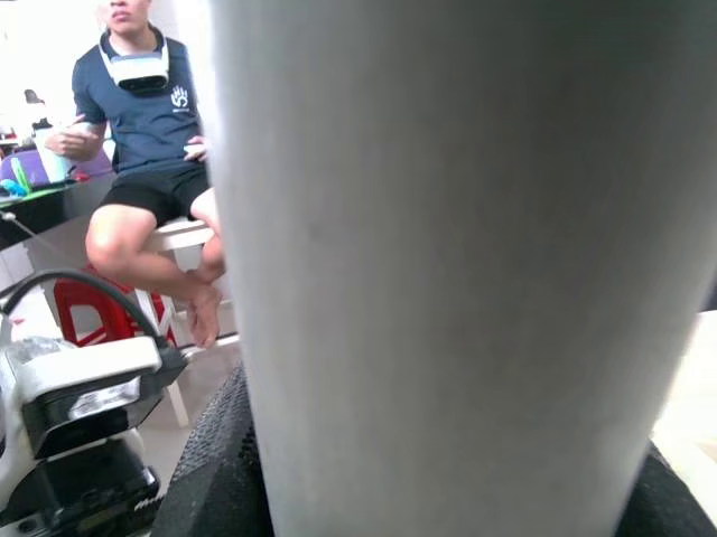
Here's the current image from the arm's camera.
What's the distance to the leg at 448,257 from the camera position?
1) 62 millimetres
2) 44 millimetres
2

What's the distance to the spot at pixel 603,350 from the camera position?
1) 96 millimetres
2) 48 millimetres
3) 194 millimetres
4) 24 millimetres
2

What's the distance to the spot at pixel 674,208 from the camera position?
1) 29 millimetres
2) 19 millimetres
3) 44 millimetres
3

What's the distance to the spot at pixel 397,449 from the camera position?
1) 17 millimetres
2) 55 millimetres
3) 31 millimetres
2

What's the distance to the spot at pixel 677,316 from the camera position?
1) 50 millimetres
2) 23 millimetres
1

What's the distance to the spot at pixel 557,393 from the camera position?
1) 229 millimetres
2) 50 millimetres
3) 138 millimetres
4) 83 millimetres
2

